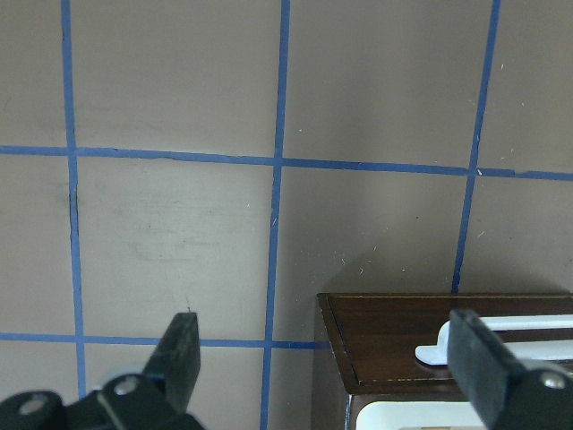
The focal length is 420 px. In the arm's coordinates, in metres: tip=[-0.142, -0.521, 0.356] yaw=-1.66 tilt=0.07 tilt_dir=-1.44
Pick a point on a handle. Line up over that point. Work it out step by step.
Handle: at (546, 349)
Where the gripper would land: (289, 191)
Error right in the image ≈ 0.224 m
Error up in the image ≈ -0.129 m
Image right, in the arm's axes = (cos(yaw), sin(yaw)) = (cos(-1.66), sin(-1.66)) = (-0.089, -0.996)
Image up, in the arm's axes = (-sin(yaw), cos(yaw)) = (0.996, -0.089)
Move = error right × image right + error up × image up = 0.224 × (-0.089, -0.996) + (-0.129) × (0.996, -0.089) = (-0.148, -0.212) m
Target = tip + move = (-0.142, -0.521) + (-0.148, -0.212) = (-0.290, -0.733) m
Length of the move = √((-0.148)² + (-0.212)²) = 0.259 m
Already lined up (within 0.02 m)? 0.259 ≥ 0.02, so no
